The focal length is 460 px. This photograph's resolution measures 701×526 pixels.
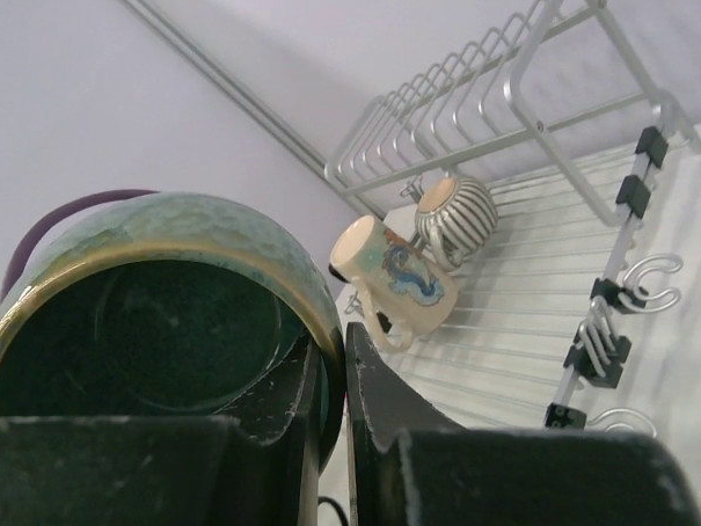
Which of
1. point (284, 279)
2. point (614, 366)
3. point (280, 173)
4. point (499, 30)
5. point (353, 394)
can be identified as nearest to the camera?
point (353, 394)

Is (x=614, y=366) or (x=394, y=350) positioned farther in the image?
(x=394, y=350)

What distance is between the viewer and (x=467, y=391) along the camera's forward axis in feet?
1.614

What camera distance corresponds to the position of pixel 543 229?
0.576 m

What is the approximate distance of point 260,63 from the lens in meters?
0.803

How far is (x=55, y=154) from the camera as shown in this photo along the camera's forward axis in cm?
73.2

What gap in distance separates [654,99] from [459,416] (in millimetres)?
366

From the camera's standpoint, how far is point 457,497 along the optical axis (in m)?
0.031

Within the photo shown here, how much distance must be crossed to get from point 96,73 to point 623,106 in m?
0.797

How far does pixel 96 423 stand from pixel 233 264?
0.244 ft

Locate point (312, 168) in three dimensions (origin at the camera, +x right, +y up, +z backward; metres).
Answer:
(-0.081, 0.199, -0.965)

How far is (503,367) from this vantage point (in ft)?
1.590

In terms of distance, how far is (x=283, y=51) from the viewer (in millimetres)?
748

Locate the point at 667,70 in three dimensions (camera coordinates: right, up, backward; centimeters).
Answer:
(33.2, 20.2, -47.7)

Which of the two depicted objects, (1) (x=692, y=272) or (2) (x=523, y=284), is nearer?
(1) (x=692, y=272)

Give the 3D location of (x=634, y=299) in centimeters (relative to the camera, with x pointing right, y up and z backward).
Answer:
(22.7, -2.9, -36.1)

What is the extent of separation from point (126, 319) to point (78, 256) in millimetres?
64

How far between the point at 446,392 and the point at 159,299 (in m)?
0.426

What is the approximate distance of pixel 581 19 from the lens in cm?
40.7

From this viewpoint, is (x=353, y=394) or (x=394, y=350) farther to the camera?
(x=394, y=350)

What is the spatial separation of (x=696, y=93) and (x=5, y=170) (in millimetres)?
929

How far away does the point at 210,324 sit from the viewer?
0.557ft

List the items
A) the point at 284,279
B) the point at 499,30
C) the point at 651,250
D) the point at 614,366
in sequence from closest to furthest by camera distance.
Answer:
the point at 284,279
the point at 614,366
the point at 651,250
the point at 499,30
